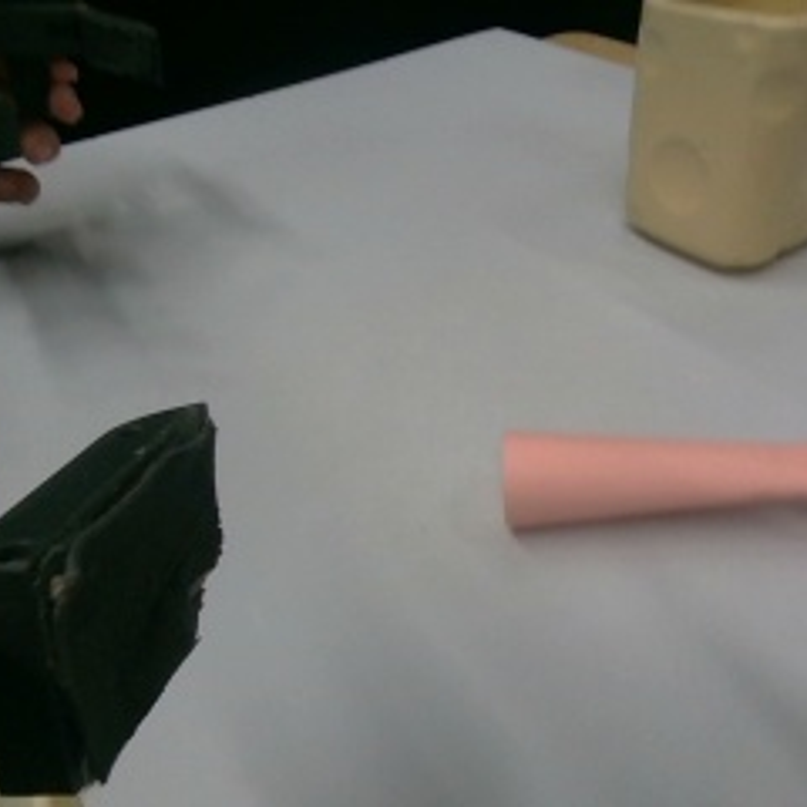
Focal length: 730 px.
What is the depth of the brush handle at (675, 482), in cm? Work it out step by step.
True size: about 2.1 cm
Opposite edges: (675, 442), (675, 512)
Size in the image = 512 - 442 = 70 px
Depth = focal length * true size / size in the image = 730 * 2.1 / 70 = 21.9 cm
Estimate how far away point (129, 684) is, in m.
0.071
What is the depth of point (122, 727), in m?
0.070
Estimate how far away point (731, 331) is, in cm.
30.7
